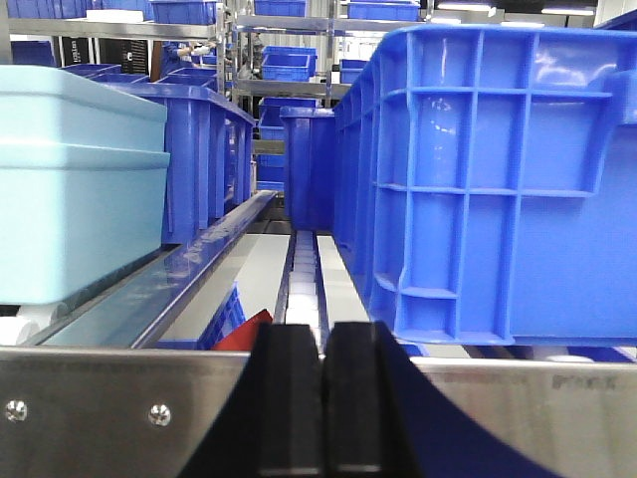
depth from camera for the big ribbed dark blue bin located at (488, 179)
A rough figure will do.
11 inches
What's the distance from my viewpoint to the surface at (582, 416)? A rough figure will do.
8 inches
